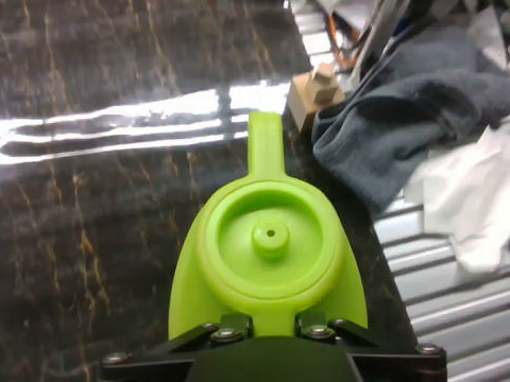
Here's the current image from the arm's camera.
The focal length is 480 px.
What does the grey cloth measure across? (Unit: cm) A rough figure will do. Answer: 14
